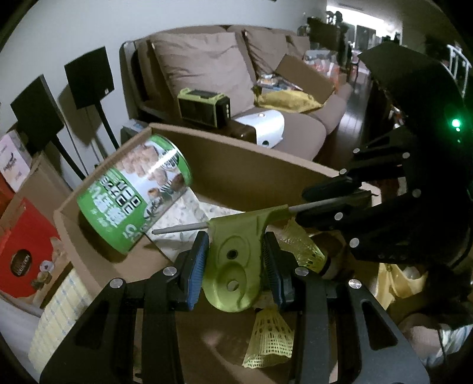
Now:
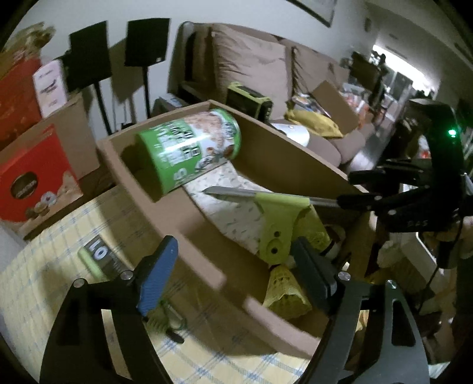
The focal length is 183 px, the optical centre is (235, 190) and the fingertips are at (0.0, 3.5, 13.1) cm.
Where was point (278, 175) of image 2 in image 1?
[249, 187]
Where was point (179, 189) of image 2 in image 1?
[142, 238]
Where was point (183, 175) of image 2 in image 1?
[134, 230]
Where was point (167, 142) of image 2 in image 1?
[103, 203]
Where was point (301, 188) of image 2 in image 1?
[276, 195]
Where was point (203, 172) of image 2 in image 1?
[159, 215]
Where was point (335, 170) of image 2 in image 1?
[305, 164]
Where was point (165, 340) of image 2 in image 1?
out of view
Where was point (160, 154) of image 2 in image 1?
[99, 219]
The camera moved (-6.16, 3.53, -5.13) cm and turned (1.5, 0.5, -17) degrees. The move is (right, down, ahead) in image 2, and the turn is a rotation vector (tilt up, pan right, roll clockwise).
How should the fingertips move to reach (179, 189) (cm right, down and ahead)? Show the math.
Match in image 1: (142, 238)
Lens distortion: too large to triangulate
Estimated depth ≈ 28.7 cm
Right of the camera ≈ -9.1 cm
Down from the camera ≈ -0.3 cm
Offset = (right, down, depth) - fingertips = (-9.1, -0.3, 28.7) - (0.0, 3.5, 13.1) = (-9.1, -3.8, 15.6) cm
Would the fingertips close on that exact spot? no
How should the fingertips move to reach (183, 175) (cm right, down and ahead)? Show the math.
Match in image 1: (134, 230)
Lens distortion: too large to triangulate
Estimated depth ≈ 24.1 cm
Right of the camera ≈ -7.1 cm
Down from the camera ≈ -2.1 cm
Offset = (right, down, depth) - fingertips = (-7.1, -2.1, 24.1) - (0.0, 3.5, 13.1) = (-7.1, -5.6, 11.0) cm
Would the fingertips close on that exact spot? no
